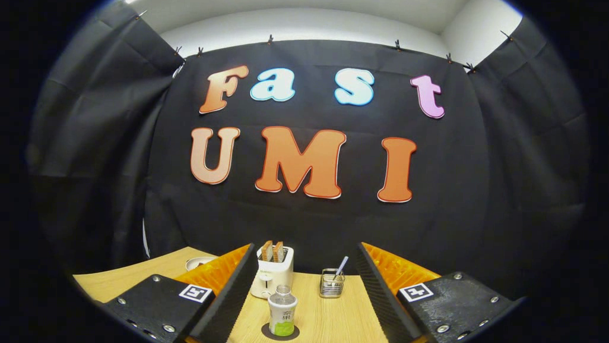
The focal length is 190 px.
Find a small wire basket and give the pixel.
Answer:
(332, 283)

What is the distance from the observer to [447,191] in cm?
67.4

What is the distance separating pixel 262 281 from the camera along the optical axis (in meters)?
0.46

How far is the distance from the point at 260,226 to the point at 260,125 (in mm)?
490

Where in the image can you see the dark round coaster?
(294, 334)

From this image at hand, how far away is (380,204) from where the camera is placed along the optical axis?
0.70 m

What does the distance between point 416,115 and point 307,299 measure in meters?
0.94

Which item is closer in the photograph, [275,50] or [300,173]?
[300,173]

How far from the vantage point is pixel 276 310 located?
26.9 centimetres

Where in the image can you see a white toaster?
(272, 278)

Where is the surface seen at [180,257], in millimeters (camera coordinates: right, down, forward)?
(-549, 437, 652)

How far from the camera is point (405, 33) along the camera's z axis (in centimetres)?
120.1

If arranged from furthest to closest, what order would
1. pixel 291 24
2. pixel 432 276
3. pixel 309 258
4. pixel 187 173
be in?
1. pixel 291 24
2. pixel 187 173
3. pixel 309 258
4. pixel 432 276

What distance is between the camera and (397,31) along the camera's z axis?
1.21 meters

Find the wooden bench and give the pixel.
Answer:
(333,332)

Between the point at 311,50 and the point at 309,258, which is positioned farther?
the point at 311,50

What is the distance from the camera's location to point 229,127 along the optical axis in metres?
0.84

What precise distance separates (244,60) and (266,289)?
4.179 feet

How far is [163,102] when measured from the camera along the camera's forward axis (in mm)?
965

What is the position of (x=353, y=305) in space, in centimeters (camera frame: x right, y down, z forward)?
(14.4, 46.8, 44.2)

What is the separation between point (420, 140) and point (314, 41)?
88.8 centimetres
